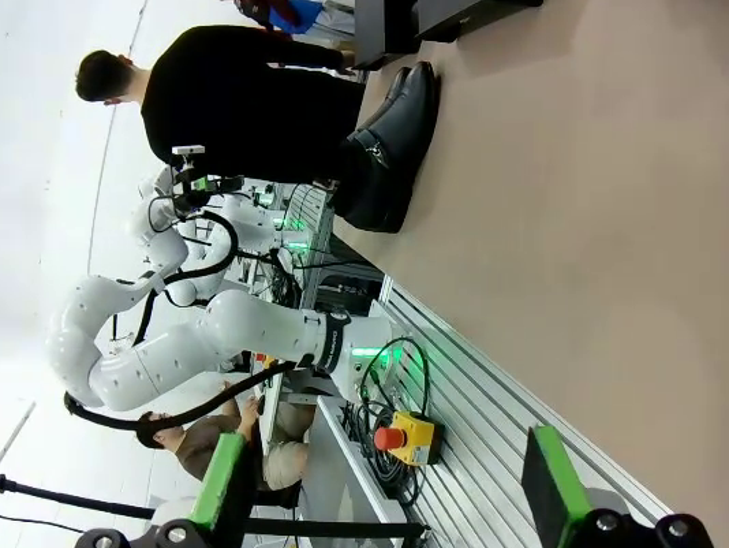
How far off is the red button at pixel (384,439) from whoever took this picture? around 76 cm
Let me know the depth of the spot at pixel (4,159). around 378 cm
Need depth of the spot at pixel (434,62) from the camera. around 74 cm
How far do you reckon the spot at pixel (23,375) is from the red button at pixel (384,439)? around 406 cm
